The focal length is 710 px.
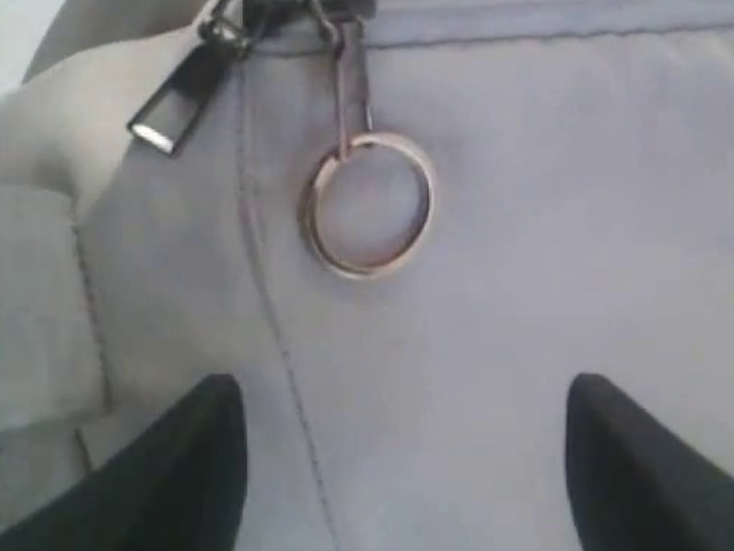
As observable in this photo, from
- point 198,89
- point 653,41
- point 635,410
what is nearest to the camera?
point 635,410

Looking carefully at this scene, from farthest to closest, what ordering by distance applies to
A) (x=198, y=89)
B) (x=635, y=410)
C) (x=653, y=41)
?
(x=653, y=41) → (x=198, y=89) → (x=635, y=410)

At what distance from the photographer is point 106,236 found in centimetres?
14.8

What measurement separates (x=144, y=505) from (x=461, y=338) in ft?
0.319

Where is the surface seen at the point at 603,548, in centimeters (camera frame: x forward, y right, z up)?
(10.3, 3.4, -3.9)

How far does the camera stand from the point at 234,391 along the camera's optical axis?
114 mm

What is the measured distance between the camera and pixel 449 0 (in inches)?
6.24

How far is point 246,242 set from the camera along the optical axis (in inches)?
5.96

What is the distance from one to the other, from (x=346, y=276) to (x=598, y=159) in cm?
7.2

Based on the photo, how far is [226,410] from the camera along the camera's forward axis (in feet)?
0.357

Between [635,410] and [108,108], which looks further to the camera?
[108,108]

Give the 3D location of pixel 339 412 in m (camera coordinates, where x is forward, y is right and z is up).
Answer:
(0.157, -0.006, -0.029)

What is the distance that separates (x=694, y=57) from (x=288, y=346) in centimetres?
12.7

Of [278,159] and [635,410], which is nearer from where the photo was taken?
[635,410]

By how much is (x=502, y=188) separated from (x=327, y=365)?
2.32 inches

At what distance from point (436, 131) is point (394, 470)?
7.7 centimetres

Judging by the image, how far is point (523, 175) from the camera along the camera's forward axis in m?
0.171

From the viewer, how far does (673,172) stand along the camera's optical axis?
18.4cm

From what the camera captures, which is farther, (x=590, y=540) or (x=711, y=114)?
(x=711, y=114)

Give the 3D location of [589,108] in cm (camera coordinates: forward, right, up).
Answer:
(17.4, 5.5, 4.1)

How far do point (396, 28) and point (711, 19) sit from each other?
87 millimetres

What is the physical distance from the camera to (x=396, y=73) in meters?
0.160

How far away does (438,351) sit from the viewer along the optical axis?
0.165m
